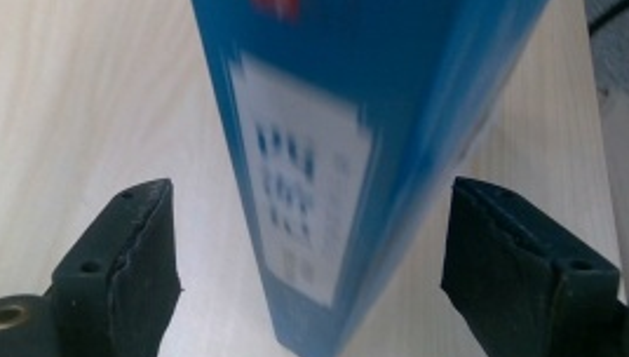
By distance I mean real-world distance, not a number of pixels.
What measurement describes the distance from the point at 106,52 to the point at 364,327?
229 millimetres

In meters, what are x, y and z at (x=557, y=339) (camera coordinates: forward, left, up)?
(0.072, -0.033, -0.022)

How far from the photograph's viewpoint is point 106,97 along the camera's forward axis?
300 mm

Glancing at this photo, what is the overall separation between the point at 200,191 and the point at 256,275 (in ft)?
0.187

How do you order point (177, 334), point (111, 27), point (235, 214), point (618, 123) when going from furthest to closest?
point (618, 123) → point (111, 27) → point (235, 214) → point (177, 334)

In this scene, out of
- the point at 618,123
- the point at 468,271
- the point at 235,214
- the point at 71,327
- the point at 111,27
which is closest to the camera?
the point at 71,327

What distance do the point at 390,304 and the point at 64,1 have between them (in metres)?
0.288

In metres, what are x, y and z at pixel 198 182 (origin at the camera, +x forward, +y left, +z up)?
(0.277, 0.065, -0.002)

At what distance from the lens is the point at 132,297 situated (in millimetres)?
75

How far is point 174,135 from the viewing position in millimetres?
290

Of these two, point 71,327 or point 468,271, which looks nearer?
point 71,327

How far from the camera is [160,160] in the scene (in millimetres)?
282

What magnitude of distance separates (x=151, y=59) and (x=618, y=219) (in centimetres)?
33.0

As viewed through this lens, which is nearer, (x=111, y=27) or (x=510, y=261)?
(x=510, y=261)

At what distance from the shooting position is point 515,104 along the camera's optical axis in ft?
1.021

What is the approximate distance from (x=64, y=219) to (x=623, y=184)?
0.365m

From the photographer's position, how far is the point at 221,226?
0.875ft

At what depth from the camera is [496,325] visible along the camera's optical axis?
8.7cm

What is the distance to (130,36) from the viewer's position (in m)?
0.322

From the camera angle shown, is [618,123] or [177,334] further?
[618,123]

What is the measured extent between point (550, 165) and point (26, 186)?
0.956 feet

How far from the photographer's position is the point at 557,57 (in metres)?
0.328

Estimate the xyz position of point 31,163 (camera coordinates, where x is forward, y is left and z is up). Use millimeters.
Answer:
(277, 162, 9)
